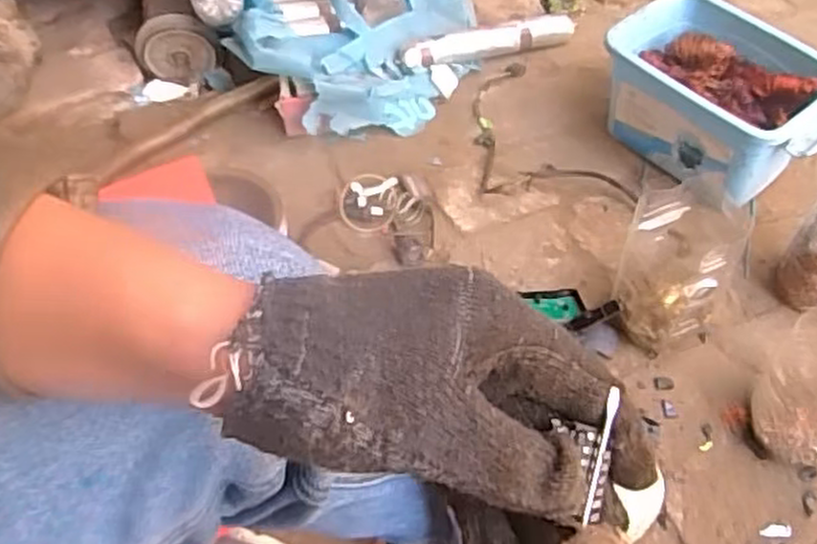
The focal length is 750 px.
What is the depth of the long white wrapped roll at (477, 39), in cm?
109.7
